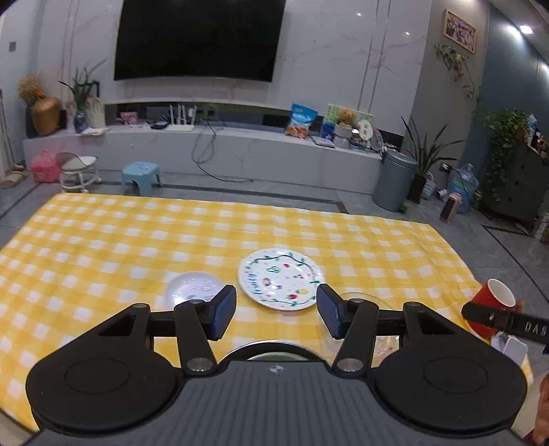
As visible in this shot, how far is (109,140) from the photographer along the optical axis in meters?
1.558

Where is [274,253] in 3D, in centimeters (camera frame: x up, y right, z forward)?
(-4.6, 0.0, 48.4)

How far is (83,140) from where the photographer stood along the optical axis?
152.5 centimetres

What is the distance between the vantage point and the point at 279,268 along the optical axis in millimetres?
458

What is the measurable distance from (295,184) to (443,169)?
1539 mm

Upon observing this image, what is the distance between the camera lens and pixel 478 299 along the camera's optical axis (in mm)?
366

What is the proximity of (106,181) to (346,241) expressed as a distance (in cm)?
169.8

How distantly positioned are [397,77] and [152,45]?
1.907 m

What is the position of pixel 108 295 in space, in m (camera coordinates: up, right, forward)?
(-0.107, -0.268, 0.340)

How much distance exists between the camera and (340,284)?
45.0 centimetres

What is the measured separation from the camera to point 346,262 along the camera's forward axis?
0.508m

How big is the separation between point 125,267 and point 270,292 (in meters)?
0.261

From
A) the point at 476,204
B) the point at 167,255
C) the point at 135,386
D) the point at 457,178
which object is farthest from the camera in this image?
the point at 476,204

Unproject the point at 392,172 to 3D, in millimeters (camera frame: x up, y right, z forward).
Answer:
(397, 823, 1631)

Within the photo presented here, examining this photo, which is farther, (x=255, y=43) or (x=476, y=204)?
(x=476, y=204)

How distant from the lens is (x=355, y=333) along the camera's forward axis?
0.076 m

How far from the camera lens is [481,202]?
2140mm

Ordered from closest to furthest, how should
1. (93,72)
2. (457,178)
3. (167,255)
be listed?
(167,255)
(93,72)
(457,178)

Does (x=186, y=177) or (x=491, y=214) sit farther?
(x=491, y=214)

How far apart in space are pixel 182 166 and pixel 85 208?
4.187ft

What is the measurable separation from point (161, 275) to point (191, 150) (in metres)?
1.471

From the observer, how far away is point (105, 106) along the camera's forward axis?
1.634 m

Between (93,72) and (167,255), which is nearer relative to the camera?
(167,255)
